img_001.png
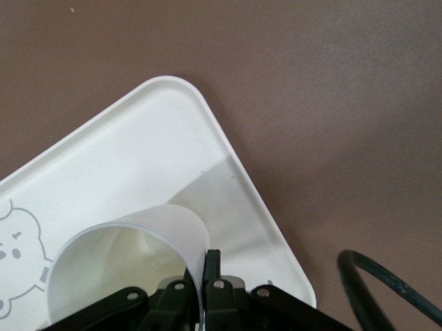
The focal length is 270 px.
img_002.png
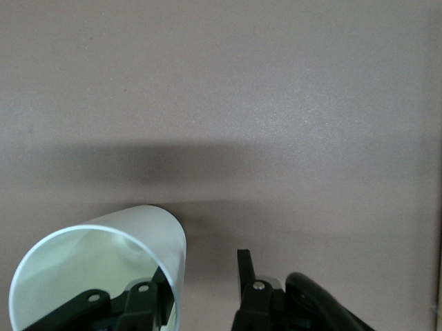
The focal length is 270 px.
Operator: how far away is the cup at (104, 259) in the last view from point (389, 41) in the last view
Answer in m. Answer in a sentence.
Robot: That's roughly 0.244 m.
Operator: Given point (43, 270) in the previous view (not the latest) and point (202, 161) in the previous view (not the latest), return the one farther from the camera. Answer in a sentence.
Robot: I think point (43, 270) in the previous view (not the latest).
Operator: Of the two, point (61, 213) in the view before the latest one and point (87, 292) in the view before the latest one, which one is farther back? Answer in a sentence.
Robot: That's point (61, 213) in the view before the latest one.
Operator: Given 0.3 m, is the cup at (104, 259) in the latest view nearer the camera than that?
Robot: Yes.
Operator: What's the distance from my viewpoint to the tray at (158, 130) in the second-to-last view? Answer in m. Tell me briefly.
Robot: Approximately 0.211 m.
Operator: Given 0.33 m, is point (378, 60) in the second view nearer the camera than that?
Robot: Yes.
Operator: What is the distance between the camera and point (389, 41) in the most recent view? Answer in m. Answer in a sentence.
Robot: It's 0.179 m away.
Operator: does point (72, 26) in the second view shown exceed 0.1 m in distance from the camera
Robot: Yes.
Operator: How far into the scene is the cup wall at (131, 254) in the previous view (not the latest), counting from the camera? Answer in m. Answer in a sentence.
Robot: It's about 0.188 m away.
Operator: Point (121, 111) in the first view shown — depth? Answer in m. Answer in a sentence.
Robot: The camera is 0.211 m from point (121, 111) in the first view shown.
